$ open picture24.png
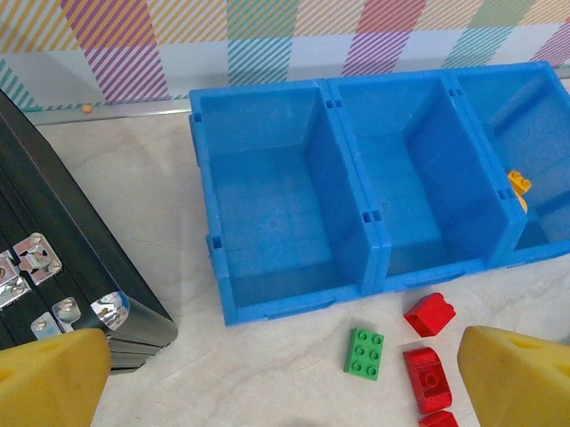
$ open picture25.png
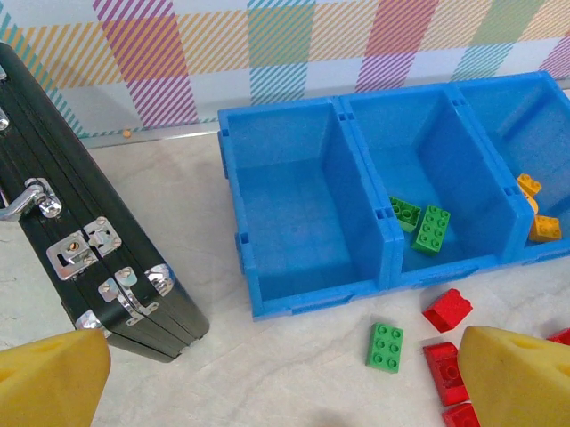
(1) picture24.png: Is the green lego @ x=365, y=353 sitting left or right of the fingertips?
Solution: right
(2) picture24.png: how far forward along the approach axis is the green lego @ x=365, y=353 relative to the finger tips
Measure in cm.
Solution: 20
